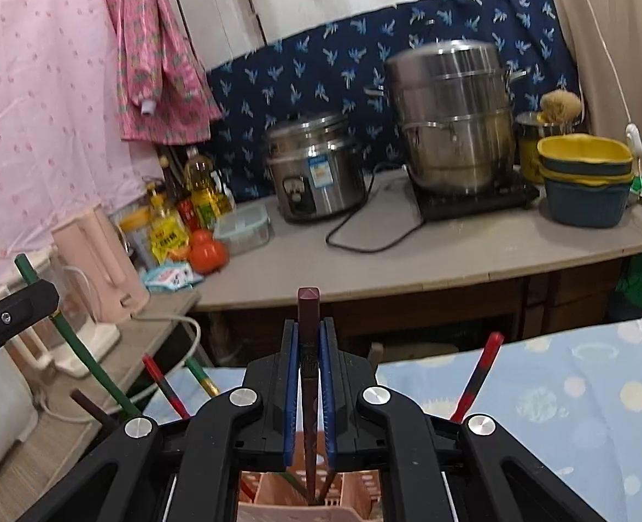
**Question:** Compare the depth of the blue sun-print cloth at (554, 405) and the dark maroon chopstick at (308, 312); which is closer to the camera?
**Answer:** The dark maroon chopstick.

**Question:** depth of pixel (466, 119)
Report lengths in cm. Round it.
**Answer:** 58 centimeters.

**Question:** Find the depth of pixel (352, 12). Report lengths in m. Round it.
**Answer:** 0.89 meters.

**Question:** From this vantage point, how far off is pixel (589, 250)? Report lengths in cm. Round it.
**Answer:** 46 centimeters.

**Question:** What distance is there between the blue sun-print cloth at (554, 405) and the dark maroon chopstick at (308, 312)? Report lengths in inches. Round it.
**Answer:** 14 inches.

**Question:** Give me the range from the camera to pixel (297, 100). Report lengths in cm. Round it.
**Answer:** 99 centimeters.

